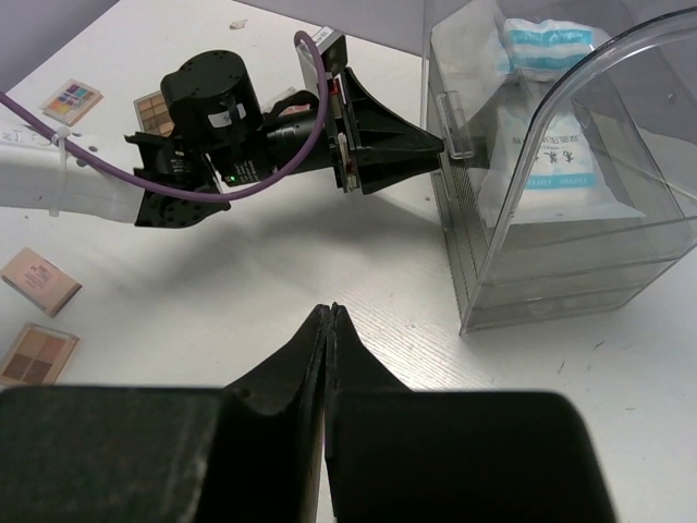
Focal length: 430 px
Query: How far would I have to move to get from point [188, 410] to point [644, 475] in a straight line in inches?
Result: 17.5
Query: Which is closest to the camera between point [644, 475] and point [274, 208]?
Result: point [644, 475]
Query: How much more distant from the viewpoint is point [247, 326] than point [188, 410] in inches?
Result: 16.8
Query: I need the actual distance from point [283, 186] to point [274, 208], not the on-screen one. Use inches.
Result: 1.3
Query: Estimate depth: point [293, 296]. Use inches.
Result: 18.5
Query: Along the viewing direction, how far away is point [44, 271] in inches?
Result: 20.4
